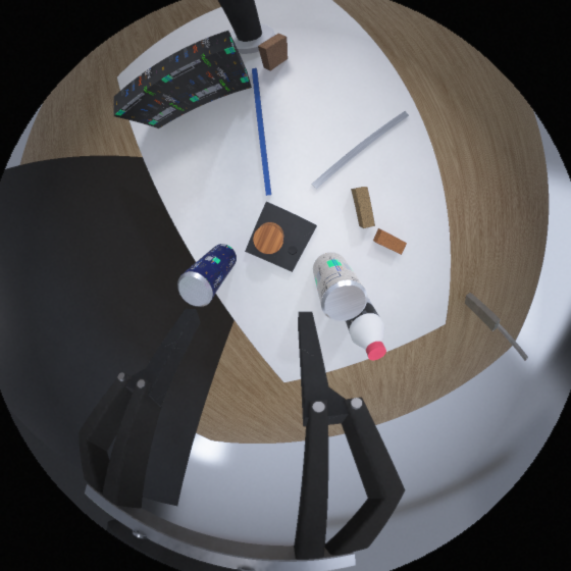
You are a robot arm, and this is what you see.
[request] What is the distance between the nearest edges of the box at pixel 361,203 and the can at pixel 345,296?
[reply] 6.3 cm.
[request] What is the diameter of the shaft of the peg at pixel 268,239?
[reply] 4.7 cm.
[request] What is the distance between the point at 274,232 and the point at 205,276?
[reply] 12.4 cm.
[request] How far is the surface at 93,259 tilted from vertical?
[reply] 0°.
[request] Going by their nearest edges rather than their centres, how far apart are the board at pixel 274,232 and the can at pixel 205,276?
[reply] 2.0 cm.
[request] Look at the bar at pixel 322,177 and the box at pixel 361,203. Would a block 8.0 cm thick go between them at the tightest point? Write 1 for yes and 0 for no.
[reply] 0
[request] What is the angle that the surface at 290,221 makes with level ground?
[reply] 0°.
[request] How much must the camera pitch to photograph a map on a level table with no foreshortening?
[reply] 28°.
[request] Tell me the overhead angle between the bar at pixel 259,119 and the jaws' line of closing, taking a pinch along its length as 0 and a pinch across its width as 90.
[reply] 84°.
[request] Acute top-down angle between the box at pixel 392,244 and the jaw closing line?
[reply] 18°.
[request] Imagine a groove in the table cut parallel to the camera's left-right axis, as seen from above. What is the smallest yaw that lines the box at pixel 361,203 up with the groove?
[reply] 72°.
